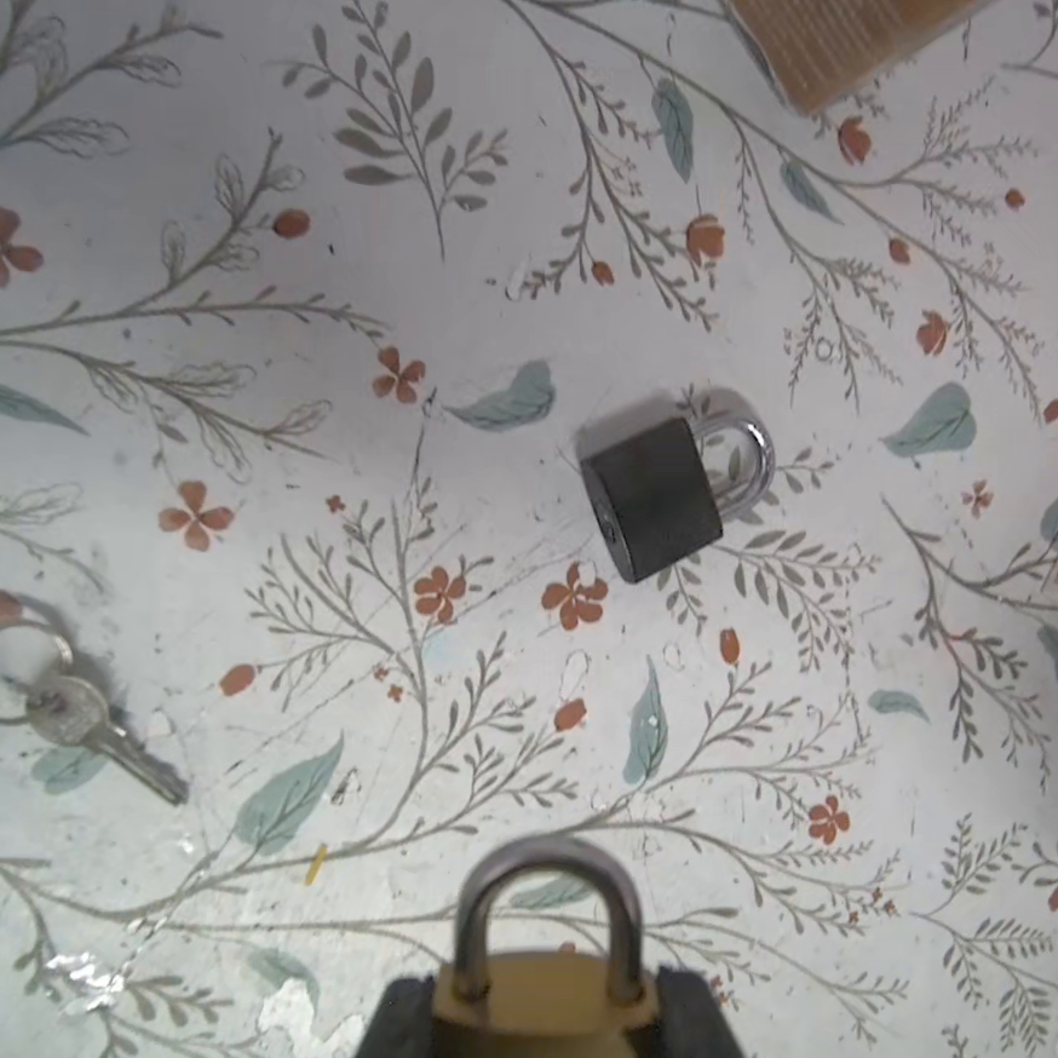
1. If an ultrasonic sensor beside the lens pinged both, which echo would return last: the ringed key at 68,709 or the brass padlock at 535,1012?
the ringed key
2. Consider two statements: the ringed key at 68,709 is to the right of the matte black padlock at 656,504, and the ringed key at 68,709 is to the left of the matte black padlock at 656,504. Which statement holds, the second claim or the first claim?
the second claim
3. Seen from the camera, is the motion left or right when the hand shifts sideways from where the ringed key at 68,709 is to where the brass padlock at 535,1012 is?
right
